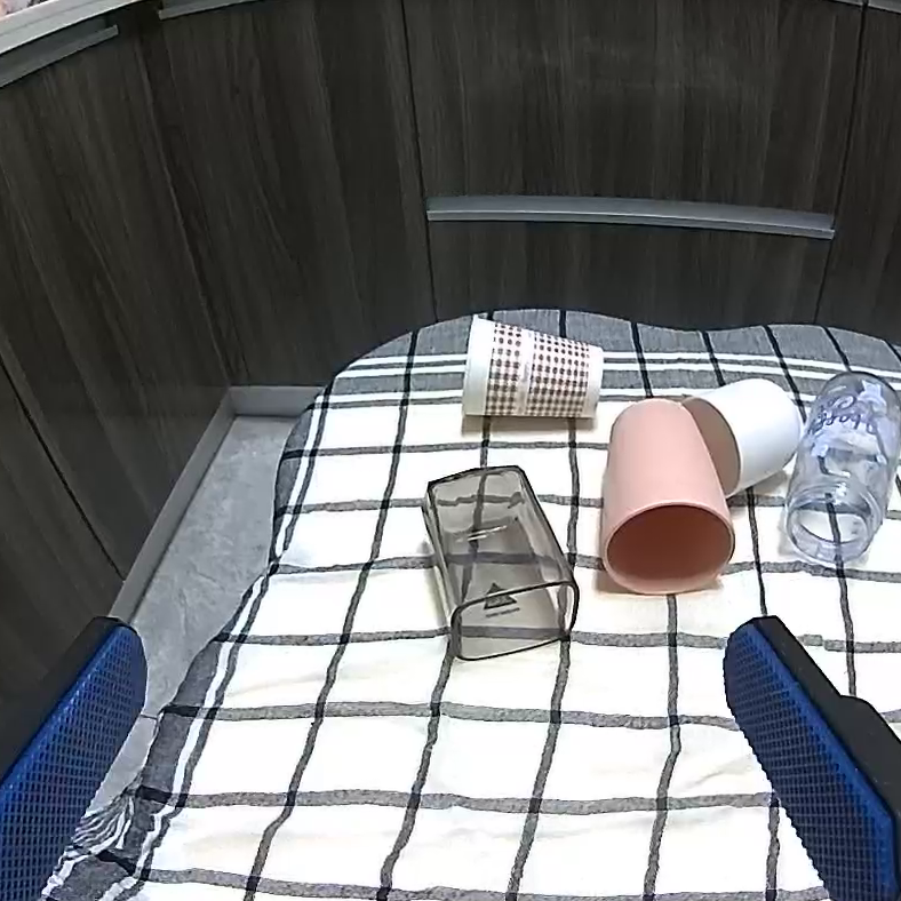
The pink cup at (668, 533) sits 395 millimeters from the camera.
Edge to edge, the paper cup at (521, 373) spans 58 millimeters.
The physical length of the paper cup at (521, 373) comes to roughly 94 millimeters.
